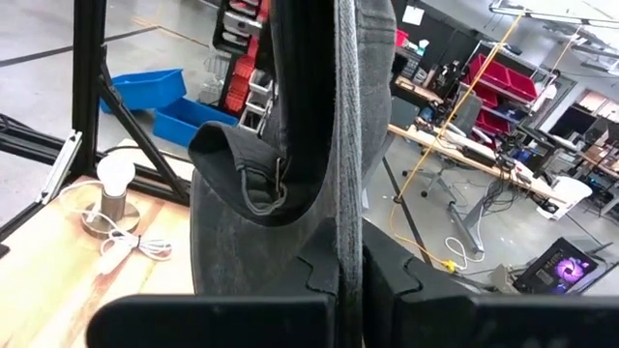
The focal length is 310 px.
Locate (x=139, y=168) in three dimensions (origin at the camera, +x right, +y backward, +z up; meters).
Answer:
(-0.408, -0.740, 0.018)

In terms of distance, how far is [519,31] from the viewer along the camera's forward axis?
4767mm

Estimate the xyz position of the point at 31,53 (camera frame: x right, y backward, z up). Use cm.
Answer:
(-243.0, -268.8, 106.6)

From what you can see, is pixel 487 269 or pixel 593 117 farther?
pixel 593 117

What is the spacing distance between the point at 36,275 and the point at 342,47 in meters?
0.628

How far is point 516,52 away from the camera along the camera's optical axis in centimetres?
488.1

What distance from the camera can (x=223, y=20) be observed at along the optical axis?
10.18 inches

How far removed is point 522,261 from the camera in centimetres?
321.0

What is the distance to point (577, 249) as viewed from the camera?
2136 mm

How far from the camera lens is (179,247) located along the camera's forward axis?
0.633m

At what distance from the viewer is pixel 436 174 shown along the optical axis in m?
4.066

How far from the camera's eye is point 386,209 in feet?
9.916

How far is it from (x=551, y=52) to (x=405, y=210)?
3957 mm

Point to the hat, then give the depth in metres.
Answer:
(345, 184), 0.081 metres

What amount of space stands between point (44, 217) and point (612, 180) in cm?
698.7

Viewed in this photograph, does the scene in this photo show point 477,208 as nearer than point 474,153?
No

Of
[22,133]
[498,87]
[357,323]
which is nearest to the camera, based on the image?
[357,323]

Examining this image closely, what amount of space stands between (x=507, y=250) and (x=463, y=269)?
3.191 feet
